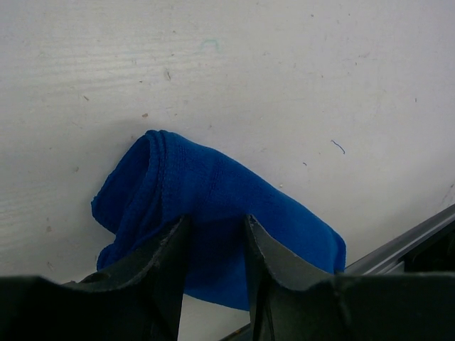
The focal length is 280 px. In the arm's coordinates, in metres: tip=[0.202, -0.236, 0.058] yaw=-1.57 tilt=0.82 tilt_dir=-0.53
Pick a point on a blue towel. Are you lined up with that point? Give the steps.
Blue towel: at (169, 177)
Where the gripper would land if lowered vertically: (214, 217)
Gap right in the picture ≈ -0.023 m
Gap up in the picture ≈ 0.024 m
Picture right, in the arm's axes = (cos(yaw), sin(yaw)) = (cos(-1.57), sin(-1.57)) = (0.001, -1.000)
Picture up, in the arm's axes = (-sin(yaw), cos(yaw)) = (1.000, 0.001)
Move = gap right × picture right + gap up × picture up = -0.023 × (0.001, -1.000) + 0.024 × (1.000, 0.001) = (0.024, 0.023) m
New position = tip + move = (0.202, -0.236) + (0.024, 0.023) = (0.226, -0.213) m
Length of the move = √(0.024² + 0.023²) = 0.033 m
Lined up (within 0.02 m)? 0.033 ≥ 0.02, so no
